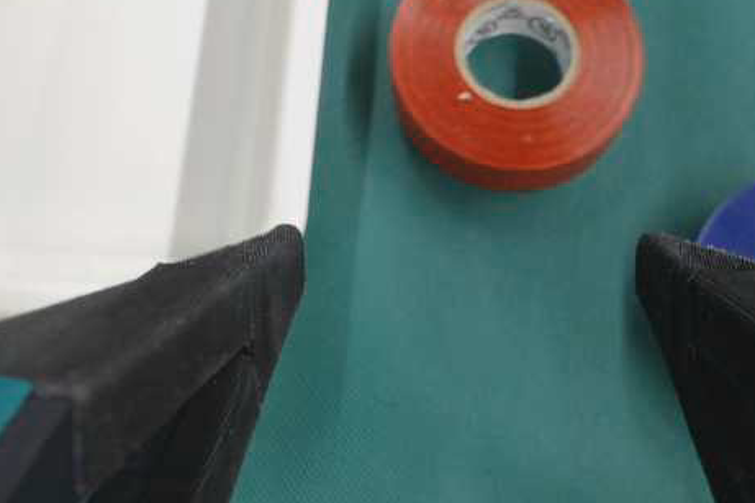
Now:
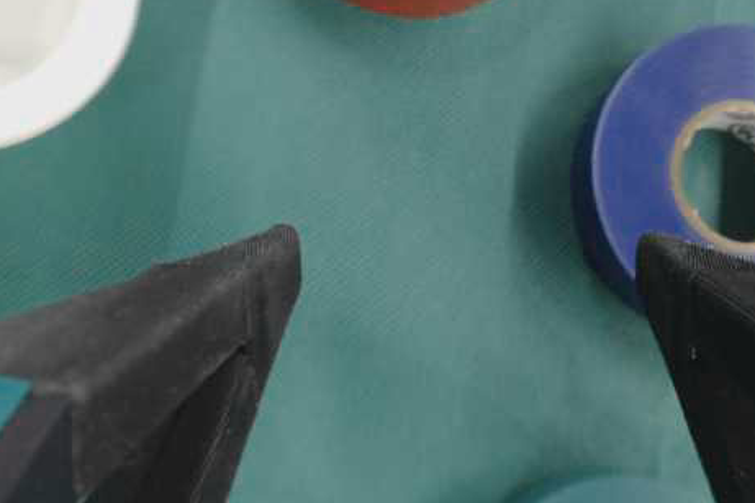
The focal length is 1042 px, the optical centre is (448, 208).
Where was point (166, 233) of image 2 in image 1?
[336, 386]
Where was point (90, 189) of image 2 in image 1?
hidden
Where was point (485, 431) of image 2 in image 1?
out of view
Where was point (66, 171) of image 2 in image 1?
hidden
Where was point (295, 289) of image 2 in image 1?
moved
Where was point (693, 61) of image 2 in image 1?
out of view
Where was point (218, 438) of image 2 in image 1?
on the gripper
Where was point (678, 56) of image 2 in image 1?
[752, 202]
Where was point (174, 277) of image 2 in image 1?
on the gripper
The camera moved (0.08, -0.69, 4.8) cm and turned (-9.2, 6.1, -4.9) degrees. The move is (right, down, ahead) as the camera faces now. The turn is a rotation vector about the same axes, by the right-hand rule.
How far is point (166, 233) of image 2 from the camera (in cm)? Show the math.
In image 1: (336, 386)
Lens distortion: small
Without the rotation = (336, 386) rotated by (9.2, -6.1, 4.9) degrees = (216, 204)
Parallax in x = 216 − 166 = 50 px
Pixels from centre = 216 − 448 = -232 px
Depth = (focal length × move right − pixels from centre × move ahead) / parallax = (1042 × 0.08 − (-232) × 4.8) / 50 = (83.36 − (-1113.6)) / 50 = 1196.96 / 50 = 23.9 cm
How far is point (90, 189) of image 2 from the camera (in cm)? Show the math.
In image 1: hidden, so can't triangulate
Estimated depth ≈ 23.7 cm
